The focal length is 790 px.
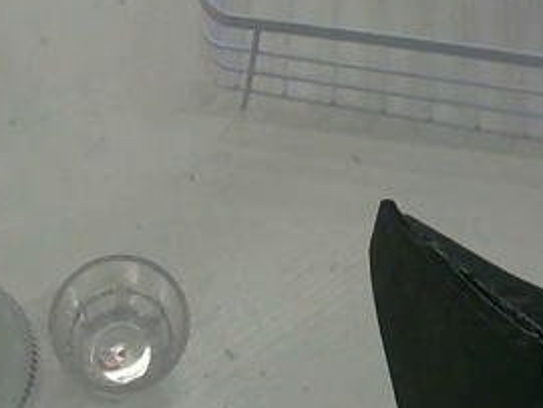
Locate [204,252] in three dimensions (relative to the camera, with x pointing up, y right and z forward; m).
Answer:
(-0.027, -0.039, 0.451)

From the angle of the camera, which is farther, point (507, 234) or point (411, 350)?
point (507, 234)

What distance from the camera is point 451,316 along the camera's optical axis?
0.376ft

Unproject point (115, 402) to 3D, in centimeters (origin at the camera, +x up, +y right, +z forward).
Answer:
(-10.4, -8.2, 41.1)

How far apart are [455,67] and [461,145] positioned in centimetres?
5.8

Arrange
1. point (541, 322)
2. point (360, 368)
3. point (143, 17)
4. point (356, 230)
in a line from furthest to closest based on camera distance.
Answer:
point (143, 17), point (356, 230), point (360, 368), point (541, 322)

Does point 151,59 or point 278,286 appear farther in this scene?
point 151,59

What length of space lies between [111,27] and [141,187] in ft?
0.387

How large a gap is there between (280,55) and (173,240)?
13.7cm

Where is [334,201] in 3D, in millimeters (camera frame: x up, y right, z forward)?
(2, 37, 476)

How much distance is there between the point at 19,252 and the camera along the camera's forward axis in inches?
17.08

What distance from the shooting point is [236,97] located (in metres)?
0.495

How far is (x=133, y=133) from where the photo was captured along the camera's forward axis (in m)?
0.474

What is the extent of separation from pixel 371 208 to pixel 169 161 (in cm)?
12.3

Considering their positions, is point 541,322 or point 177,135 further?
point 177,135

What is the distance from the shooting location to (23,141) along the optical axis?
1.511 feet

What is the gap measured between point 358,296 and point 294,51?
0.167 meters

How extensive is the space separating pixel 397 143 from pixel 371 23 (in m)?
0.091

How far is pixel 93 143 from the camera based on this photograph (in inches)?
18.39

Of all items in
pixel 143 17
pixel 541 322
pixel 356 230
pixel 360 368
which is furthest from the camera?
pixel 143 17

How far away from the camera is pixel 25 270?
16.96 inches

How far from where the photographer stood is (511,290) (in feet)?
0.360

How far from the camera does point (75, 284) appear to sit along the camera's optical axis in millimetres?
427
